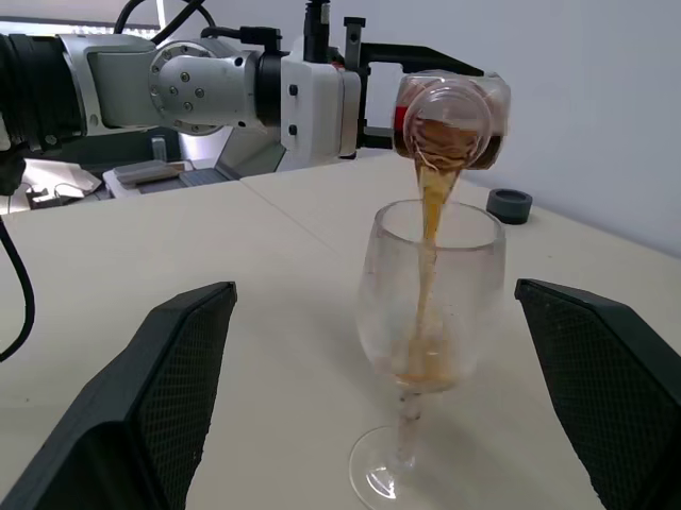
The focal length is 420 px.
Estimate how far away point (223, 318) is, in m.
0.095
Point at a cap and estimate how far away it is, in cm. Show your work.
Pixel: (507, 204)
Edge pixels: (487, 201), (528, 211)
Size in the image = sqrt((528 - 487)^2 + (211 - 201)^2) = 42 px
True size: about 6.4 cm
Depth = focal length * true size / size in the image = 420 * 6.4 / 42 = 64.0 cm
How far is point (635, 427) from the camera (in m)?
0.064
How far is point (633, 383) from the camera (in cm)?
6.5
